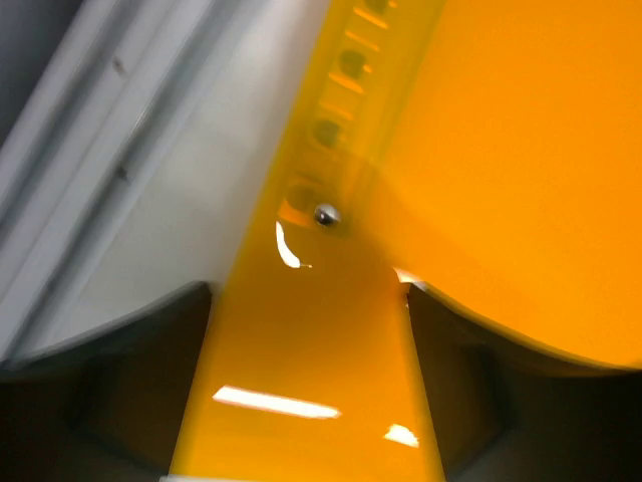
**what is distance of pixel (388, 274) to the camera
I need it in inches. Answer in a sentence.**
Pixel (388, 274) sits about 6.1 inches away.

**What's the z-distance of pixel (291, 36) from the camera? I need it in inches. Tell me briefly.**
Roughly 5.4 inches from the viewpoint.

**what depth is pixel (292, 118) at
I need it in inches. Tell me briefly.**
Estimated at 5.5 inches.

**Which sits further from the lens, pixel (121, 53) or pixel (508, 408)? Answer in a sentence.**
Pixel (121, 53) is the more distant one.

